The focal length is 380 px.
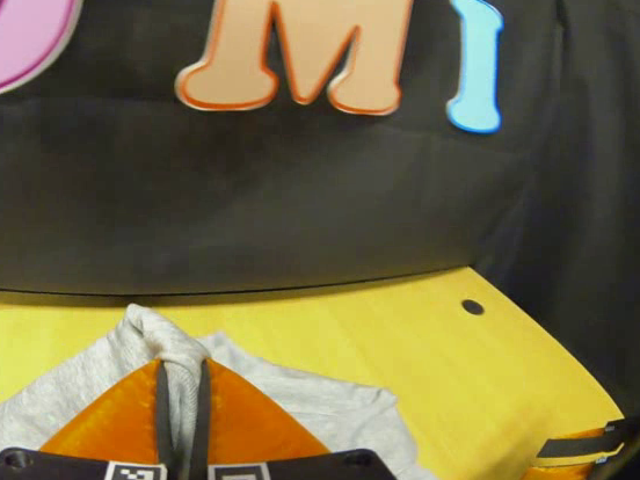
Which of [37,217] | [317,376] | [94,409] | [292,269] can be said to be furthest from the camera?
[292,269]

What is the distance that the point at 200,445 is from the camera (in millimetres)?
80

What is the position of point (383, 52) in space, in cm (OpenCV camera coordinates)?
(9.9, -25.6, 41.2)

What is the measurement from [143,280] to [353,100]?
383mm

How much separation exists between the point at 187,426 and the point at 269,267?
441mm

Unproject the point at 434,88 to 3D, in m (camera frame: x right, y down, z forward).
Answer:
(0.177, -0.226, 0.470)

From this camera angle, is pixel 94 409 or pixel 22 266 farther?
pixel 22 266

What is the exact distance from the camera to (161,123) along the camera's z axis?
341 millimetres

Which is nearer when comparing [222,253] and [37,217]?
[37,217]

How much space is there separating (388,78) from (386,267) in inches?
14.09

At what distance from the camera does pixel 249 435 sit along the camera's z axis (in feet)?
0.294

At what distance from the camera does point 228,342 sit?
0.461 m

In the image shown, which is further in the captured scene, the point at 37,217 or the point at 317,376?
the point at 317,376

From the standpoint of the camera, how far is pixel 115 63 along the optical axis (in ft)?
0.895

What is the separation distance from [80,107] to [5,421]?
36.6 centimetres

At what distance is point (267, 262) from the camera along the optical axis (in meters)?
0.525

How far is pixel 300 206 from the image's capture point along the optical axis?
1.615 ft

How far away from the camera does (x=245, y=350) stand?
1.488 feet

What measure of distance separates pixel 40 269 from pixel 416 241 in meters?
0.591

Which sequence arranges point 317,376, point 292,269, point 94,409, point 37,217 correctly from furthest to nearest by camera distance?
point 292,269
point 317,376
point 37,217
point 94,409

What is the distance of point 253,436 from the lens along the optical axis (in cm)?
9.0

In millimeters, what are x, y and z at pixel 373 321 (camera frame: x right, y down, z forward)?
(94, 148, 592)

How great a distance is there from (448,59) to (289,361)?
517 mm
